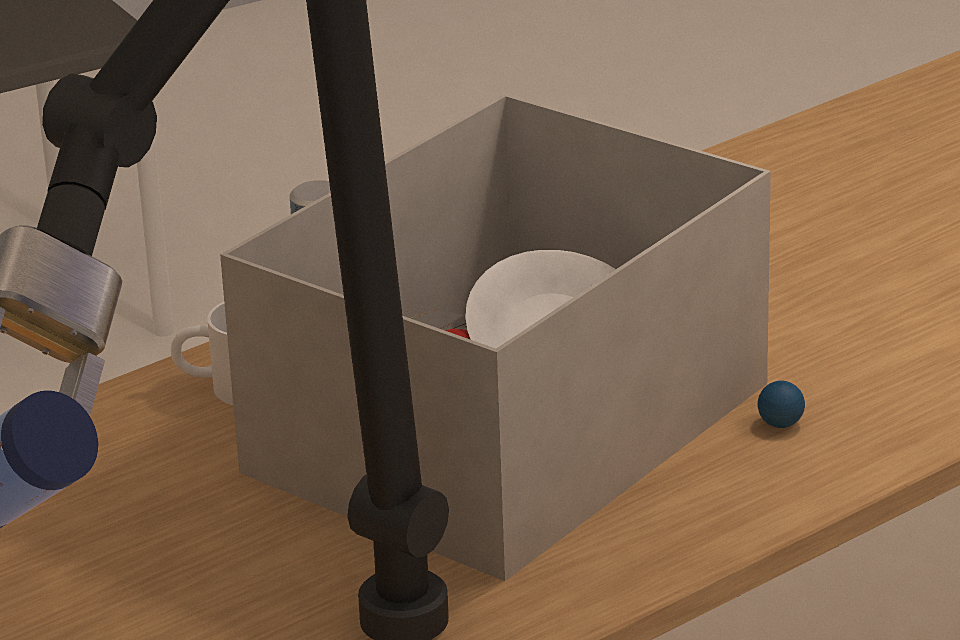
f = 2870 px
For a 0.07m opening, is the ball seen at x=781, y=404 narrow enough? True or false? true
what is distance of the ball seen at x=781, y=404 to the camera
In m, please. 2.57m
